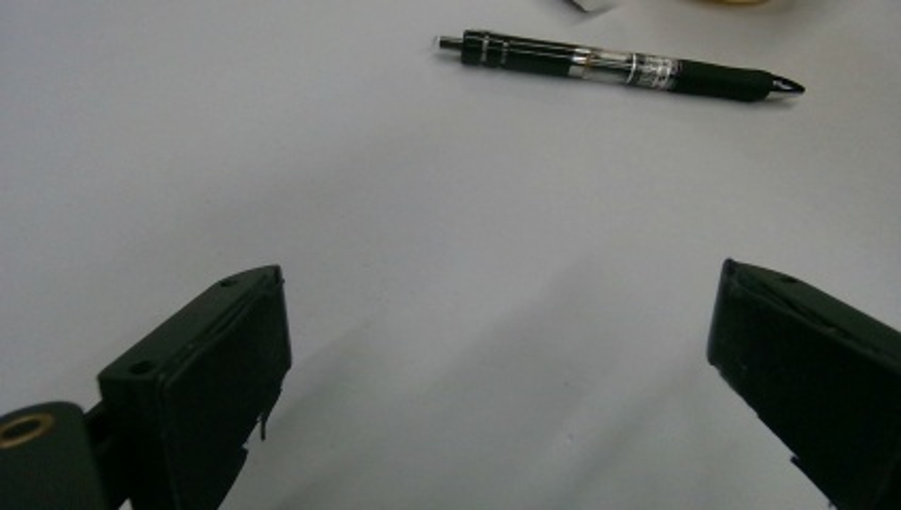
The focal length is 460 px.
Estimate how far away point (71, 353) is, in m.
0.11
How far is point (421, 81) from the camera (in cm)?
17.7
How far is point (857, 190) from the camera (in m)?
0.17
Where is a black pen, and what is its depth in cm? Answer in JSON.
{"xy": [621, 66], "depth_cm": 18.2}
